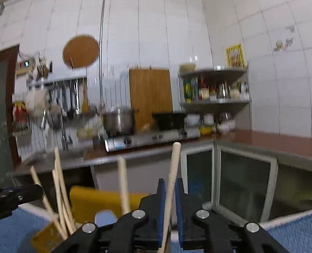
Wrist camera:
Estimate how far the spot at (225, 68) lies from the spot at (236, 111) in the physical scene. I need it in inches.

Roughly 20.3 in in a straight line.

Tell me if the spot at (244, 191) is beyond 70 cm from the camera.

yep

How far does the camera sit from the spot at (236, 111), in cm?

I'd say 164.8 cm.

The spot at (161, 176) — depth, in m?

It's about 1.129 m away.

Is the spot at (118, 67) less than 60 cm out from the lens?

nope

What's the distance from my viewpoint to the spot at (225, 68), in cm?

Its depth is about 140.9 cm.

